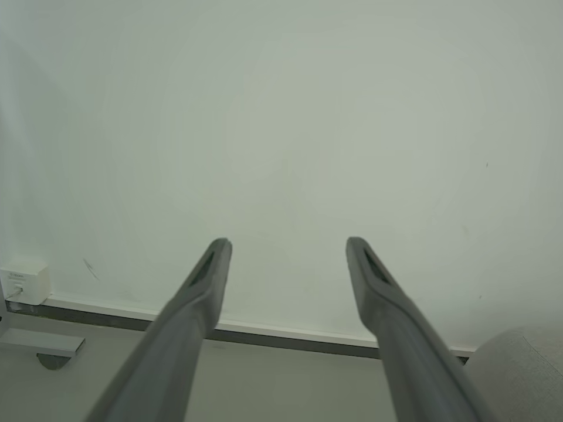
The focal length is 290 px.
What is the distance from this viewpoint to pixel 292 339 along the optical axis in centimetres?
78.5

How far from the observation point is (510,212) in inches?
27.08

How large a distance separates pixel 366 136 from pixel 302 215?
224 millimetres

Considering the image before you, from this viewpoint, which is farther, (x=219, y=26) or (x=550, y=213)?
(x=550, y=213)

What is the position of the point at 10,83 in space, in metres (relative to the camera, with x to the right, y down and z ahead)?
(-0.545, -0.258, 0.557)

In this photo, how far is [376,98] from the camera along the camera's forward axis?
594 mm

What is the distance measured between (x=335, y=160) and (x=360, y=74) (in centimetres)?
17.6

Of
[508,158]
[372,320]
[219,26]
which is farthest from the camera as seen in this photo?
[508,158]

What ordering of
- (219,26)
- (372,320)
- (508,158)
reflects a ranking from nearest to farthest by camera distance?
(372,320)
(219,26)
(508,158)

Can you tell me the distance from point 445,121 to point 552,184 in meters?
0.332

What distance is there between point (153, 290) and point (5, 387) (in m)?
0.345

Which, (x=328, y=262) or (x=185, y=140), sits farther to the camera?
(x=328, y=262)

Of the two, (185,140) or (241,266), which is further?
(241,266)

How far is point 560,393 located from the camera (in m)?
0.406

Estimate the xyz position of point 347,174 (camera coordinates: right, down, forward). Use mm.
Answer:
(148, -81, 643)

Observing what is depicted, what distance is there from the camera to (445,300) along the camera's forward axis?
76.8 centimetres

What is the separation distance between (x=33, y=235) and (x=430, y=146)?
94.1 cm

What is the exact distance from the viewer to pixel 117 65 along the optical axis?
55.7 cm

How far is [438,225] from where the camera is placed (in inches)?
27.28

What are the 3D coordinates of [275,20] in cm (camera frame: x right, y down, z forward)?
(-1.1, -35.7, 54.4)

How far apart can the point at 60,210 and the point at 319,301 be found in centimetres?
66.4

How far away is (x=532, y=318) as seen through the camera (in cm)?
80.3

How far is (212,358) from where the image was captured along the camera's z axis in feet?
2.352
